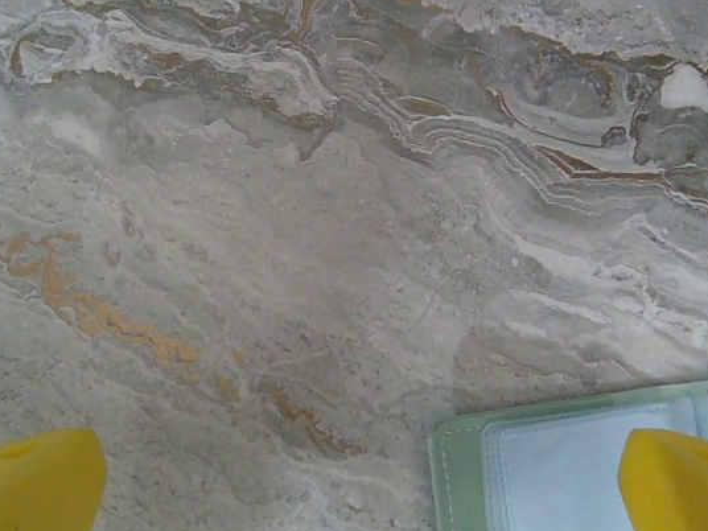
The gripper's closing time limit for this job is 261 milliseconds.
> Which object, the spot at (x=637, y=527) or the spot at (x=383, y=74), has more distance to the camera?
spot at (x=383, y=74)
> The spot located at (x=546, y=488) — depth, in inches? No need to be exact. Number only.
6
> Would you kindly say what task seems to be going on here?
The gripper seems to be positioned over a flat item at the lower right, perhaps to pick it up or handle it.
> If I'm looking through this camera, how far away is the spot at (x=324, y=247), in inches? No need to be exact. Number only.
6
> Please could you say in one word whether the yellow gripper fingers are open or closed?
Open
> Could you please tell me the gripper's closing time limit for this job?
The gripper's closing time limit for this job is 261 milliseconds.
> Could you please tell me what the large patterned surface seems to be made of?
It seems to be made of marble or a similar veined stone, though it could be an imitation.
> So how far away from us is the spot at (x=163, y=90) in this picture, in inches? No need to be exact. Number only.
6
